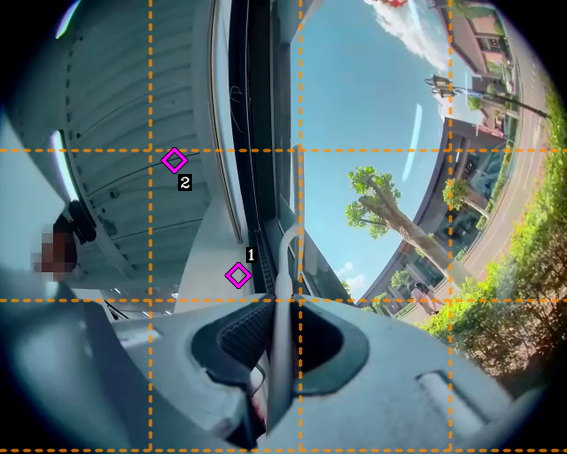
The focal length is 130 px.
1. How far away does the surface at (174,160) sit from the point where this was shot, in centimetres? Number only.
95.6
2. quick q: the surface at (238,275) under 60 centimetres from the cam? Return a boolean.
True
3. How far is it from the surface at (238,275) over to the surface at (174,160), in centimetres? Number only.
131.9
